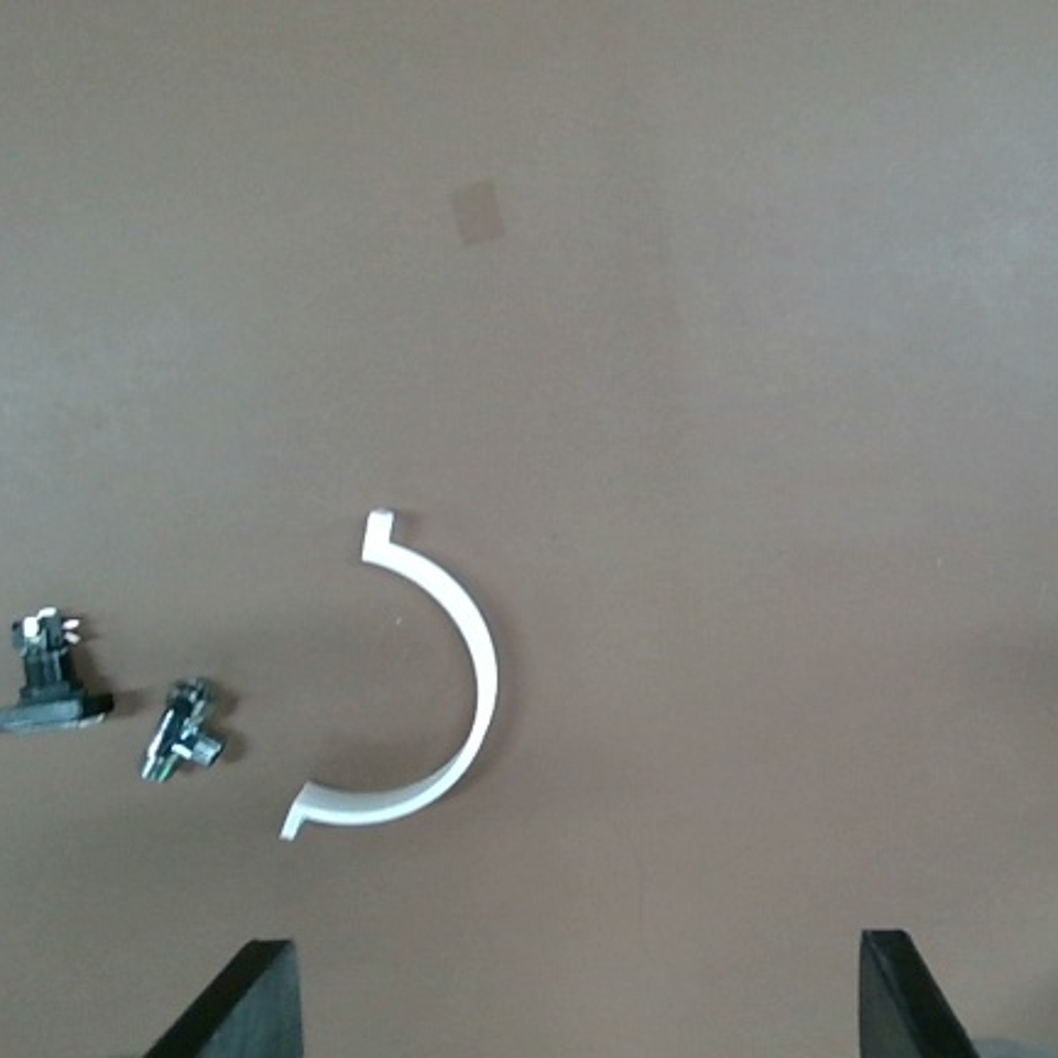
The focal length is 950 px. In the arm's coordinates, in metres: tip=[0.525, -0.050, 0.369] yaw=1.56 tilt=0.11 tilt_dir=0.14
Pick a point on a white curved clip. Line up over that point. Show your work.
White curved clip: at (319, 802)
Going straight down, the gripper lands at: (615, 579)
Error right in the image ≈ -0.174 m
Error up in the image ≈ -0.125 m
Image right, in the arm's axes = (cos(yaw), sin(yaw)) = (cos(1.56), sin(1.56)) = (0.011, 1.000)
Image up, in the arm's axes = (-sin(yaw), cos(yaw)) = (-1.000, 0.011)
Move = error right * image right + error up * image up = -0.174 * (0.011, 1.000) + (-0.125) * (-1.000, 0.011) = (0.123, -0.175) m
Goal = tip + move = (0.525, -0.050) + (0.123, -0.175) = (0.648, -0.225) m
Length of the move = sqrt(0.123^2 + (-0.175)^2) = 0.214 m
Already lined up (within 0.02 m)? 0.214 >= 0.02, so no
